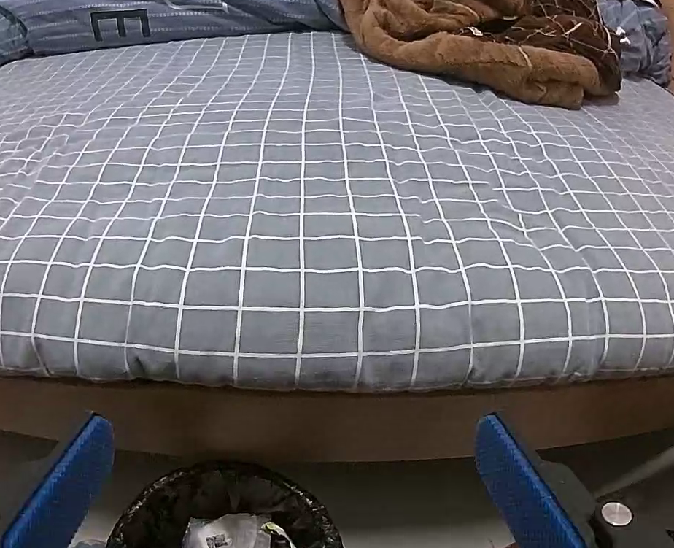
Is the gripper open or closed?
It is open.
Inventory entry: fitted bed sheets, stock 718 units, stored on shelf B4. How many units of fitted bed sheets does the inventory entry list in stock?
718 units
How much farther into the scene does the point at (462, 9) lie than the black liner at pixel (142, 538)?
roughly 32.4 centimetres
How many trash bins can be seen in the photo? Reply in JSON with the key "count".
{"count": 1}
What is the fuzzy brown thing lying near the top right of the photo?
It looks like a thick, plush blanket.
